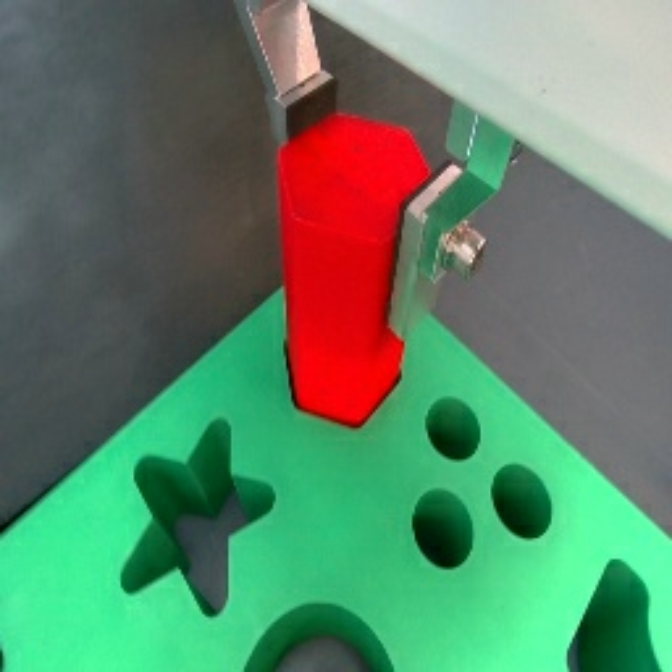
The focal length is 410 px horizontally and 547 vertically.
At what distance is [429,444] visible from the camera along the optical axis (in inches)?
6.44

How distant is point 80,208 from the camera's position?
207 millimetres

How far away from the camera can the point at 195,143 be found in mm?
231

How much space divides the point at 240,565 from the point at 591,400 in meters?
0.200

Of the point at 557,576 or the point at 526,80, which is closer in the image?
the point at 526,80

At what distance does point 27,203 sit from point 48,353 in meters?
0.055

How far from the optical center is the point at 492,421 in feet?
0.550

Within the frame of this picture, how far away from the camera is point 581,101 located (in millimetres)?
63

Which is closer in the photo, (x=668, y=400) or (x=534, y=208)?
(x=668, y=400)

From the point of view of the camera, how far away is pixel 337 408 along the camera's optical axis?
16.2 cm

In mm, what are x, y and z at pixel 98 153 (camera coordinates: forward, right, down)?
(210, -118, -72)

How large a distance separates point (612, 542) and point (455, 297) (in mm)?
143

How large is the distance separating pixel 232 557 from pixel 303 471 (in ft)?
0.113

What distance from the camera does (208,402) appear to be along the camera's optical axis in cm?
17.6

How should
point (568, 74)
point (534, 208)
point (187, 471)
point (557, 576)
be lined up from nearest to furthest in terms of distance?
point (568, 74)
point (557, 576)
point (187, 471)
point (534, 208)

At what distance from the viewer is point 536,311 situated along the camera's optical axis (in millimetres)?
259

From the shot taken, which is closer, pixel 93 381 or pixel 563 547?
pixel 563 547

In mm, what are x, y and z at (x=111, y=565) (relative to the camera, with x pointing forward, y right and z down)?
(145, -77, 60)

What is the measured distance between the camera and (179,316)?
0.232 metres

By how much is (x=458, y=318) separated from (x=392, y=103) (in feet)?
0.407

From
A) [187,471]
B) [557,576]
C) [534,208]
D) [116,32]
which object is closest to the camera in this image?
[557,576]

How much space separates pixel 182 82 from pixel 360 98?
0.379 feet

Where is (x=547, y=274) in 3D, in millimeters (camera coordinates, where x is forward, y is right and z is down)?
(273, 147, -32)
